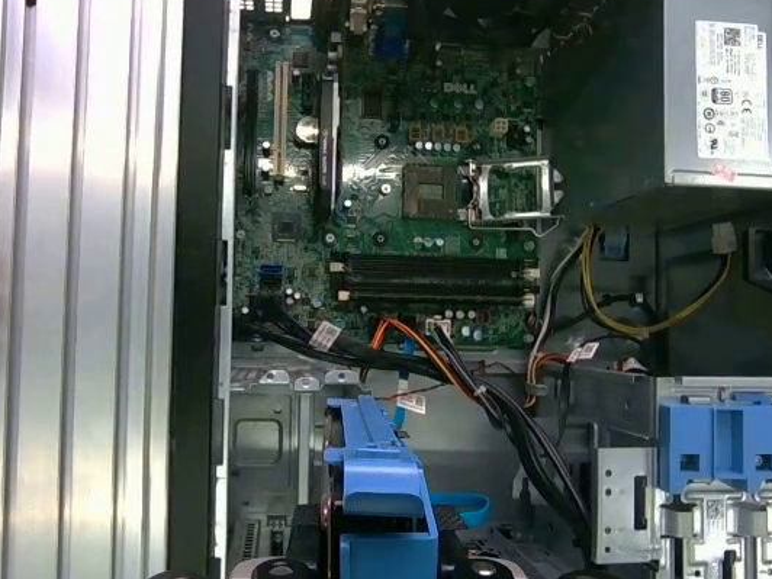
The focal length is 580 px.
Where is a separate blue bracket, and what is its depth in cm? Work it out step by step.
Location: (388, 575)
Edge pixels: (346, 527), (435, 520)
Size in pixels = √((435 - 346)² + (527 - 520)²) = 89 px
Physical size ≈ 2.0 cm
Depth = focal length × physical size / size in pixels = 580 × 2.0 / 89 = 13.0 cm
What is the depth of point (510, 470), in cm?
46.1
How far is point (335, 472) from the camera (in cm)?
14.3
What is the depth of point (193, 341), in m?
0.269
